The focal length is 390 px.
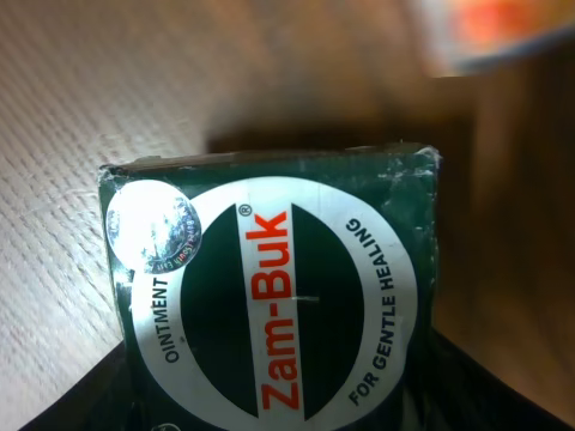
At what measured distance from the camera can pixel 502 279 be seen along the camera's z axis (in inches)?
4.51

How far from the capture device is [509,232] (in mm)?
111

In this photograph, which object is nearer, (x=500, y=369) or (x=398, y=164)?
(x=398, y=164)

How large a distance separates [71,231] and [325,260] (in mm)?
84

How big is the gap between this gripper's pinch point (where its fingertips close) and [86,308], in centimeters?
6.5

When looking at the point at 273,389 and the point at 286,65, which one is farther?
the point at 286,65

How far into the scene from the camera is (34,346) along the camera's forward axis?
0.12 metres

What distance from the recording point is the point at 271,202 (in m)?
0.07

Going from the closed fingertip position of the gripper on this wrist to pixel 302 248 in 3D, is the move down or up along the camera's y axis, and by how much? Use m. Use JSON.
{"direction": "up", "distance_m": 0.028}

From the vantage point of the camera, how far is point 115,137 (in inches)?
4.26

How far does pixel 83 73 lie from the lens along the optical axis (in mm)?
104

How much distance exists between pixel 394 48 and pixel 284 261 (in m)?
0.07

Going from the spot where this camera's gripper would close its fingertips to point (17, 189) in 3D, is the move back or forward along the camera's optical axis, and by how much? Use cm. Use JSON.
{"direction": "forward", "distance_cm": 1.8}

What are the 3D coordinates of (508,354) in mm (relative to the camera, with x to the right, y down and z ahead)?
(66, 42, 120)

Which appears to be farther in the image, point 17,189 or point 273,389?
point 17,189

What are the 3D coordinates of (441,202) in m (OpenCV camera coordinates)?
(0.042, -0.003, 0.110)

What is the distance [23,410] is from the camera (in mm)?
131

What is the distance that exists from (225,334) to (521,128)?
0.300 feet

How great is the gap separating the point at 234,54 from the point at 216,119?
18 millimetres

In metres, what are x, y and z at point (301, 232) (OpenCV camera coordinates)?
(0.003, 0.003, 0.074)

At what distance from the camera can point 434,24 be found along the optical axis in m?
0.10

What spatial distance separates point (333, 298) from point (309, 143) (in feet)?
0.16

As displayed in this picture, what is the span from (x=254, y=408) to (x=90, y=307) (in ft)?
0.23

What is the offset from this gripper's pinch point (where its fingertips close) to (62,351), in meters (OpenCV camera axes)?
(-0.069, 0.011, 0.030)

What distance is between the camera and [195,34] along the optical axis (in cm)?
10.1
